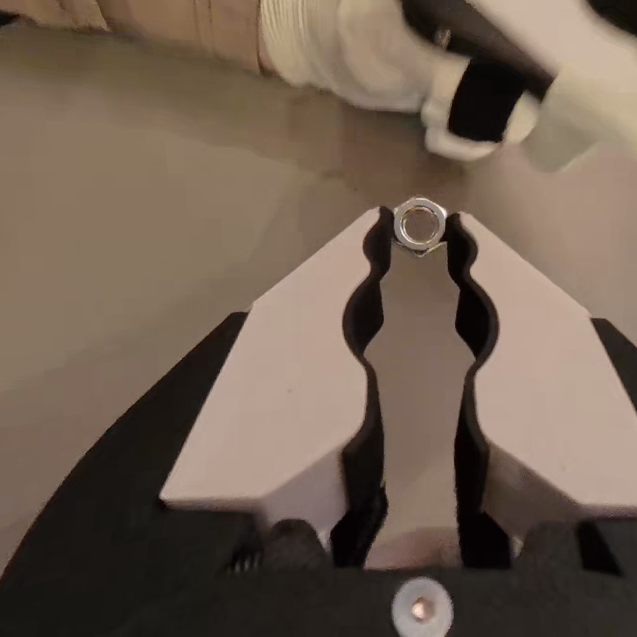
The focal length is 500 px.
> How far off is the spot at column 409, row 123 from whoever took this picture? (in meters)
0.270 meters
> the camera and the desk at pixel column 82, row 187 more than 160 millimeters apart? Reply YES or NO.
YES
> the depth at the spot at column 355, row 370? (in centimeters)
8.4 centimeters
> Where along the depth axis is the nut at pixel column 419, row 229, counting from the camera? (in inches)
5.8 inches
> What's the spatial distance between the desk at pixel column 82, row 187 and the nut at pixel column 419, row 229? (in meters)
0.207 meters
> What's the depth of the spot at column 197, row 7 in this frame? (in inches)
9.7 inches
